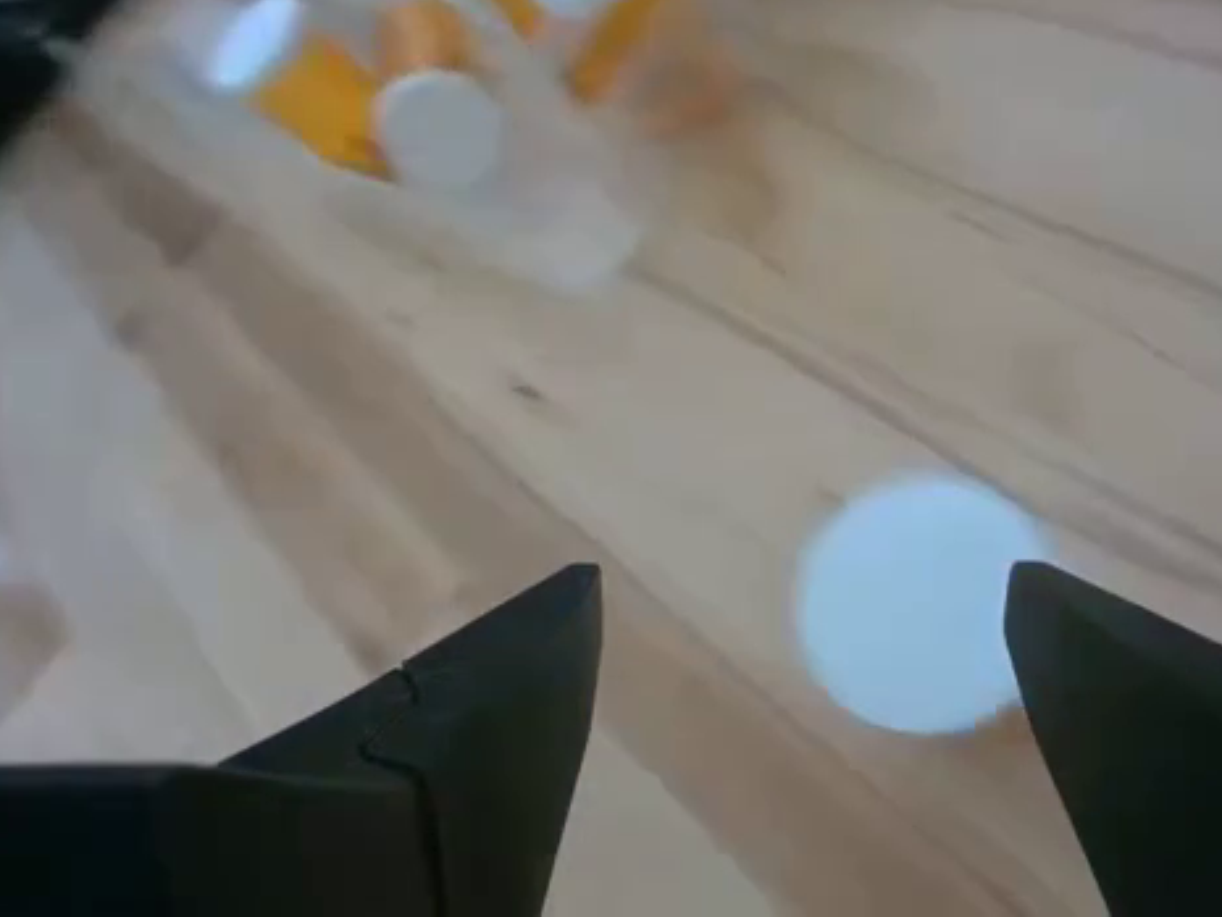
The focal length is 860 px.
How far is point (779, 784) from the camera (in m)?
0.21
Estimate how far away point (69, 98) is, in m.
0.53
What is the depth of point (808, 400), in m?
0.25
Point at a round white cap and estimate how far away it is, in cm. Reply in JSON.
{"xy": [907, 563], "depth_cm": 15.2}
